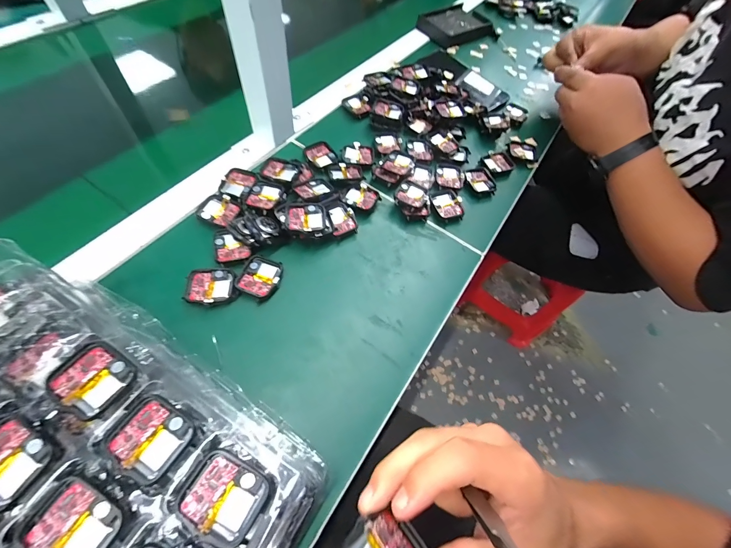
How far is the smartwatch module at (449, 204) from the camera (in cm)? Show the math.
Edges: (431, 205), (463, 206)
Physical size ≈ 4.1 cm
Size in pixels = √((463 − 431)² + (206 − 205)²) = 32 px
Focal length ≈ 310 px
Distance = focal length × physical size / size in pixels = 310 × 4.1 / 32 = 39.7 cm
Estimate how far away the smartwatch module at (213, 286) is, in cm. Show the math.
Edges: (185, 292), (236, 292)
Physical size ≈ 5.0 cm
Size in pixels = 236 − 185 = 51 px
Distance = focal length × physical size / size in pixels = 310 × 5.0 / 51 = 30.4 cm
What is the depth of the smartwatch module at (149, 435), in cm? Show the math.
Edges: (176, 411), (125, 473)
Physical size ≈ 4.9 cm
Size in pixels = √((176 − 125)² + (473 − 411)²) = 80 px
Distance = focal length × physical size / size in pixels = 310 × 4.9 / 80 = 19.0 cm
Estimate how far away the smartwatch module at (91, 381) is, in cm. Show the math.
Edges: (64, 406), (118, 352)
Physical size ≈ 4.9 cm
Size in pixels = √((118 − 64)² + (406 − 352)²) = 76 px
Distance = focal length × physical size / size in pixels = 310 × 4.9 / 76 = 20.0 cm
